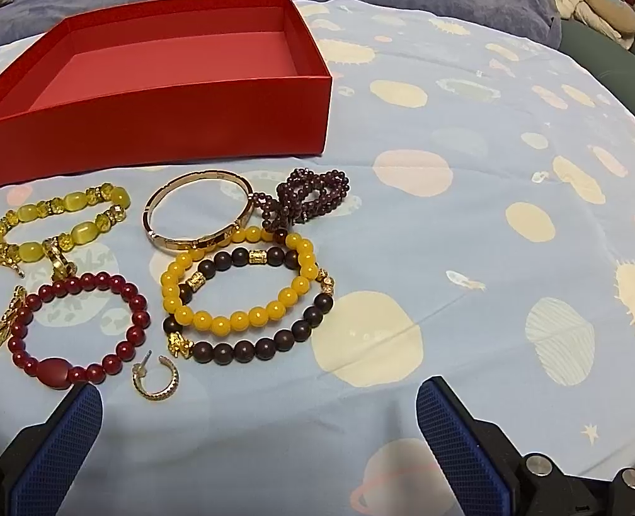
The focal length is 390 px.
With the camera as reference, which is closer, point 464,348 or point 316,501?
point 316,501

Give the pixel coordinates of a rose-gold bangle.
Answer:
(194, 212)

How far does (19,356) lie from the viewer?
12.5cm

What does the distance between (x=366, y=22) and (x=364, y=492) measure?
0.48 m

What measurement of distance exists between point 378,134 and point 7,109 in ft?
0.93

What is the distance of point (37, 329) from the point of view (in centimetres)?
13.8

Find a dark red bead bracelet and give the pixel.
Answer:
(82, 323)

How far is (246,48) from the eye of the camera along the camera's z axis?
33.1 cm

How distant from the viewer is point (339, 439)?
12.7cm

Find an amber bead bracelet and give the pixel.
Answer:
(239, 282)

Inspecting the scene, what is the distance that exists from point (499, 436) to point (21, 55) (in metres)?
0.39

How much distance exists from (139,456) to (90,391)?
0.117 ft

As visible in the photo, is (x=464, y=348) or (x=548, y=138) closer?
(x=464, y=348)

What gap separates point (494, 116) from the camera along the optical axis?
0.958 ft

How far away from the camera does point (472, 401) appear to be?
14.1cm

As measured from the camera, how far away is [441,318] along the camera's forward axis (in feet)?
0.54

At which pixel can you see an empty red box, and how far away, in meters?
(157, 118), 0.185 meters

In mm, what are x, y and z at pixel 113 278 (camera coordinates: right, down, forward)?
(-88, 8, 153)

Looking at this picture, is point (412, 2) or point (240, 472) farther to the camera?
point (412, 2)

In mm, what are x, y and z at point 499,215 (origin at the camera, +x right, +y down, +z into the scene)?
(107, -25, 211)

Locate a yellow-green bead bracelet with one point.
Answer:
(59, 222)

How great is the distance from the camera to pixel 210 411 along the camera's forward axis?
0.13 metres
